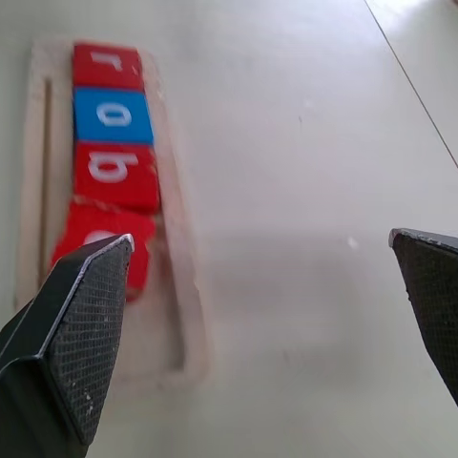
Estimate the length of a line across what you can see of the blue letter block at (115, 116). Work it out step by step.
True span ≈ 3.2 cm
Opposite edges: (74, 114), (148, 118)
Apparent span = √((148 - 74)² + (118 - 114)²) = 74 px
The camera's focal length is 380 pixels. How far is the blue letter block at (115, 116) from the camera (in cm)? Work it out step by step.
Depth = focal length · true span / apparent span = 380 · 3.2 / 74 = 16.4 cm
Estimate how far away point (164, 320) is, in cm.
13.1
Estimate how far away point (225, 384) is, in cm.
12.7
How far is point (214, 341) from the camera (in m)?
0.134
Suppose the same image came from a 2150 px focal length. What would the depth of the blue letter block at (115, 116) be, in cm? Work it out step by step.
Depth = focal length · true span / apparent span = 2150 · 3.2 / 74 = 93.0 cm
